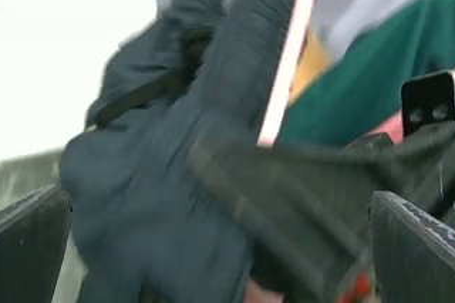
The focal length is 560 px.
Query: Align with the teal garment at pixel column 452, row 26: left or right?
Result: right
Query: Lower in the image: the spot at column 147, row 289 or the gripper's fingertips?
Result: the spot at column 147, row 289
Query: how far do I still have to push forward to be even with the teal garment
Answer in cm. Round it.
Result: 33
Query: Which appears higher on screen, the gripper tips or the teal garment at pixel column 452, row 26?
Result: the teal garment at pixel column 452, row 26
